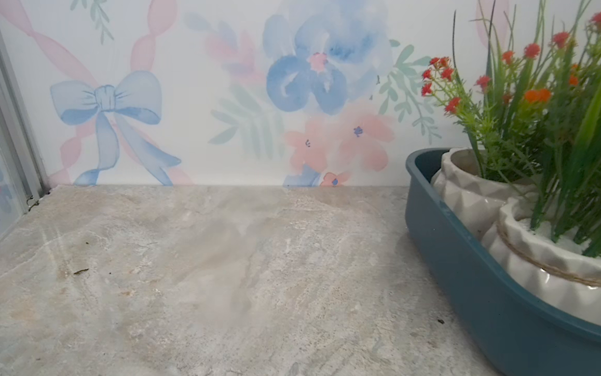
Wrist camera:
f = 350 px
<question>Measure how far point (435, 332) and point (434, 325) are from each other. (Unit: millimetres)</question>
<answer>6</answer>
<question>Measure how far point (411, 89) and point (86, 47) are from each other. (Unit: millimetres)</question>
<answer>403</answer>
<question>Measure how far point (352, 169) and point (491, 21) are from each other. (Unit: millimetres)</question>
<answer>217</answer>
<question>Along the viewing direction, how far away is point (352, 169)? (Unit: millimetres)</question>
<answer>515</answer>
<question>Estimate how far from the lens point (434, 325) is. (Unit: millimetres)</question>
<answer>277</answer>
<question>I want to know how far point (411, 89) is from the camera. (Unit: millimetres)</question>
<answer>487</answer>
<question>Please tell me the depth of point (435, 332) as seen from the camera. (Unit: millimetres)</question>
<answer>272</answer>
